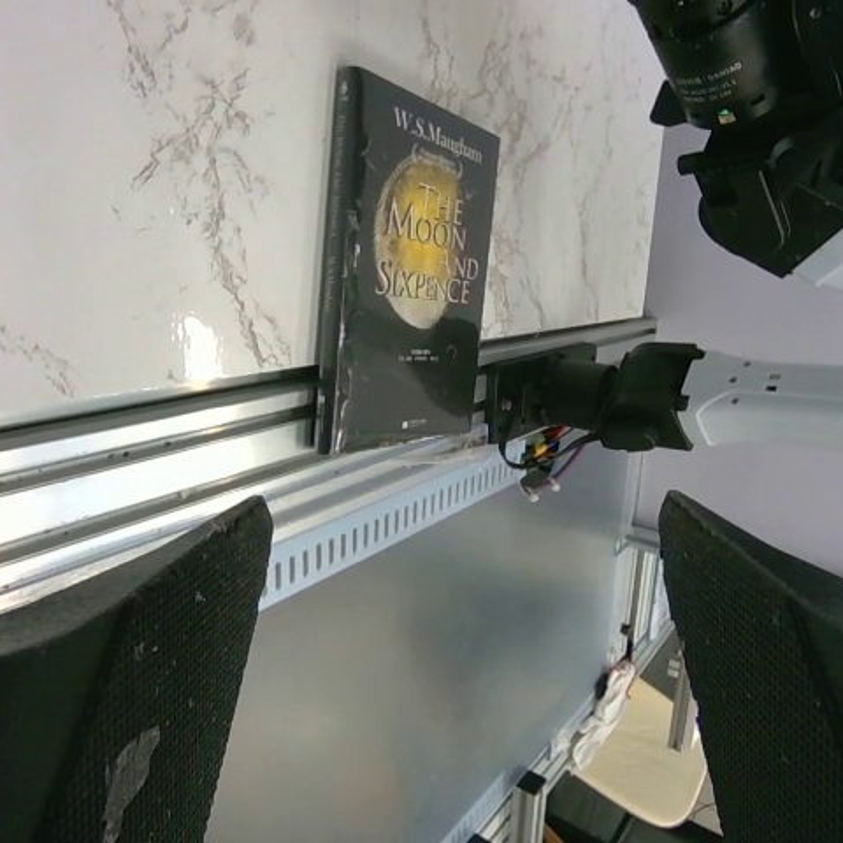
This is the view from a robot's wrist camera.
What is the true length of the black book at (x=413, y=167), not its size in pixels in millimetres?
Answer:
212
